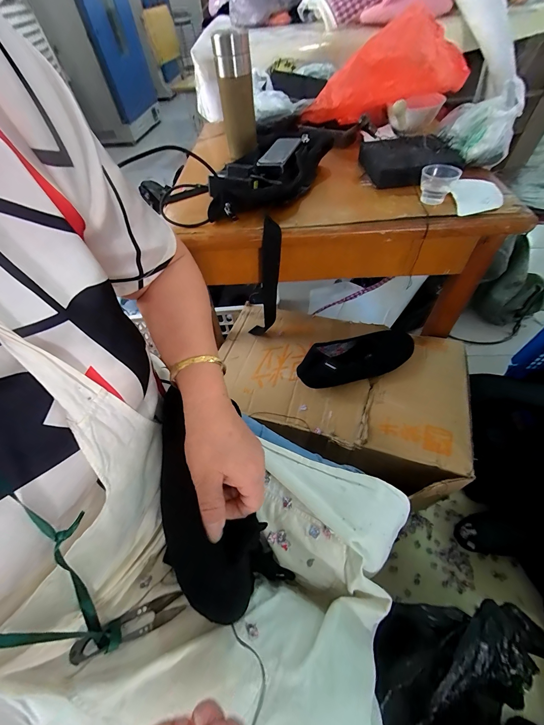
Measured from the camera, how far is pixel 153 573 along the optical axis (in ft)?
1.05

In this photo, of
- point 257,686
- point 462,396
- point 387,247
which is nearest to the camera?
point 257,686

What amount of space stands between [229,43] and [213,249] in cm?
39.4

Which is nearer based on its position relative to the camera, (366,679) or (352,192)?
(366,679)

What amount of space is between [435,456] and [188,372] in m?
0.47

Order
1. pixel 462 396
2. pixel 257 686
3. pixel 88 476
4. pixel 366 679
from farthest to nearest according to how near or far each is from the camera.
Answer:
pixel 462 396 → pixel 366 679 → pixel 257 686 → pixel 88 476

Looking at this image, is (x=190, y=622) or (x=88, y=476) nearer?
(x=88, y=476)

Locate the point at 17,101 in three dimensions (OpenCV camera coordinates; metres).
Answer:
(-0.139, -0.142, 0.157)

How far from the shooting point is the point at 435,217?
18.02 inches

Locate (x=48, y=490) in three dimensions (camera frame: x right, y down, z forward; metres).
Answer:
(-0.146, 0.083, 0.189)

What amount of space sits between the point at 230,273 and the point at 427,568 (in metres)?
0.77

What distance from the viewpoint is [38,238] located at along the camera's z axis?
0.17 m

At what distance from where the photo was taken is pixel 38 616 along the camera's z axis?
0.700 ft

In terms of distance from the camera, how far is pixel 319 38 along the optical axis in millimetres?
770

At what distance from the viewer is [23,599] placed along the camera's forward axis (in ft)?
0.65

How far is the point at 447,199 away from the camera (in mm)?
480

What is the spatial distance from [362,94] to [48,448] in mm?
915

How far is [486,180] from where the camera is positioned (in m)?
0.50

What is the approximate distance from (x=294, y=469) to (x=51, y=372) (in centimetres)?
28.6

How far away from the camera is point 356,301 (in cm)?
100.0

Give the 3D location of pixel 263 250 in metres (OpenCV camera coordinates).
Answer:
(-0.015, -0.196, 0.504)

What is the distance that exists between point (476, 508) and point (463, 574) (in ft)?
0.50

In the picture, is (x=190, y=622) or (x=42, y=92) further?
(x=190, y=622)
